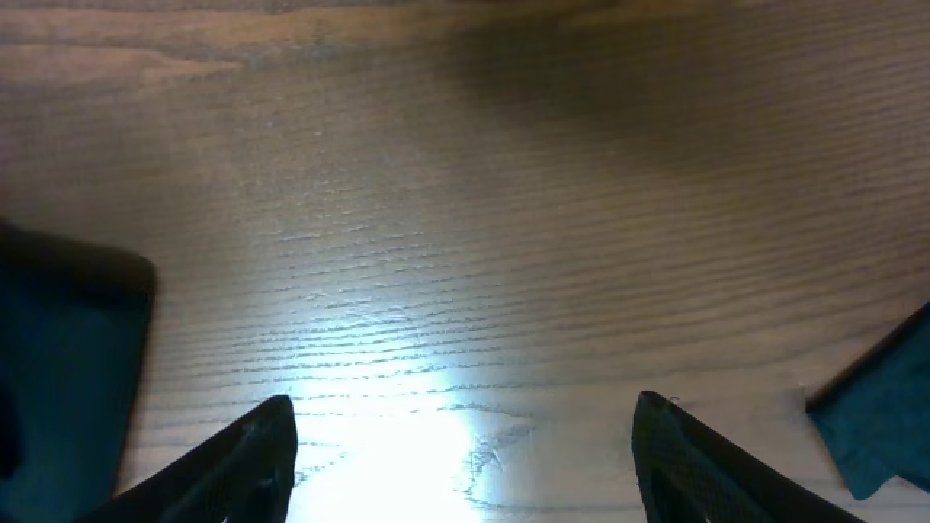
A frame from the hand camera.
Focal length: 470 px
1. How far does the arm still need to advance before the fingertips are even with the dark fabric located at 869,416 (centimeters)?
10.5
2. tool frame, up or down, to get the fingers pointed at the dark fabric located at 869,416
down
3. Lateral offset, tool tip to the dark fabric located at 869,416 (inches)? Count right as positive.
7.8
